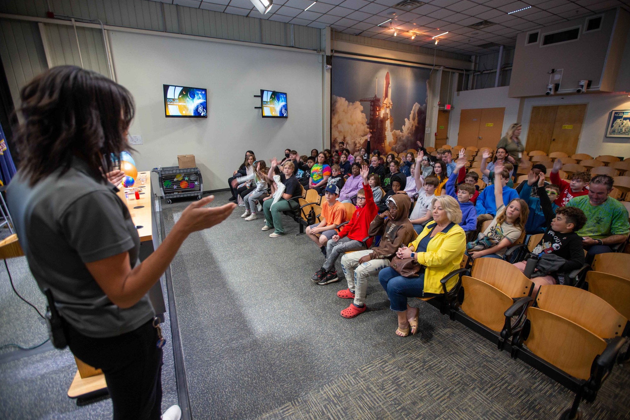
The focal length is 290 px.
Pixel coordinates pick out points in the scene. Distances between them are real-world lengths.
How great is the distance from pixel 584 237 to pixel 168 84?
773cm

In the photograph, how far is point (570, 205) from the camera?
3150mm

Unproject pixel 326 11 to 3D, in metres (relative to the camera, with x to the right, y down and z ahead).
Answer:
(0.26, -4.74, 6.87)

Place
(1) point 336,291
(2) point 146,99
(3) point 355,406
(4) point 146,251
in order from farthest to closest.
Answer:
1. (2) point 146,99
2. (1) point 336,291
3. (4) point 146,251
4. (3) point 355,406

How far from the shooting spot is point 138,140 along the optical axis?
21.2 ft

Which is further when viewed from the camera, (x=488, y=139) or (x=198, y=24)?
(x=488, y=139)

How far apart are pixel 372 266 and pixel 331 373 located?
1.00m

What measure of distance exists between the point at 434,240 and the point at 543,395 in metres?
1.21

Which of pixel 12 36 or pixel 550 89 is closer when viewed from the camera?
pixel 12 36

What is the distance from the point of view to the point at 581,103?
8456 millimetres

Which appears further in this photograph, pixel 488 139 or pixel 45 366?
pixel 488 139

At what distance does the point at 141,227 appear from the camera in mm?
2389

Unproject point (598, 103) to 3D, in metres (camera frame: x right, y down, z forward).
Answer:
(8.00, -2.99, 8.11)

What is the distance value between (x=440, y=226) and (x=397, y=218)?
0.46 metres

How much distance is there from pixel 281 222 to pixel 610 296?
12.5 feet

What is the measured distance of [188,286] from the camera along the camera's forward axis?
3.27 meters

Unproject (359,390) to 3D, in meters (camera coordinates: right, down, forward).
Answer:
(0.31, 1.24, 1.96)

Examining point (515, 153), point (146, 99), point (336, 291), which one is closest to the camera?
point (336, 291)

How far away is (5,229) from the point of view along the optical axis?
4742mm

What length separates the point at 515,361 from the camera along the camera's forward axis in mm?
2180

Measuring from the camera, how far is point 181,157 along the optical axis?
682cm

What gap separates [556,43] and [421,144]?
4.88m

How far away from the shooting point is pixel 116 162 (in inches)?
38.0
